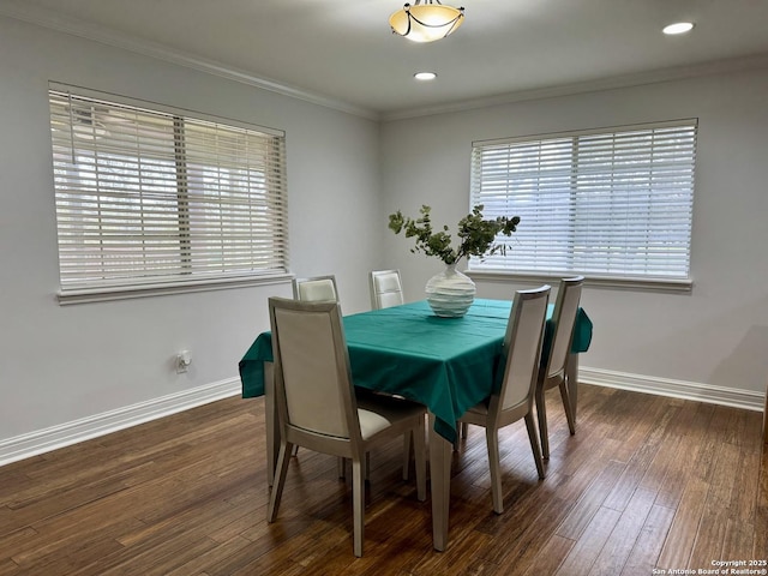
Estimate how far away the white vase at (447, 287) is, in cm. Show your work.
Edges: (450, 264), (450, 317)
True span ≈ 29.8 cm
Apparent span = 317 - 264 = 53 px
Focal length ≈ 520 px
Distance = focal length * true span / apparent span = 520 * 29.8 / 53 = 292.4 cm
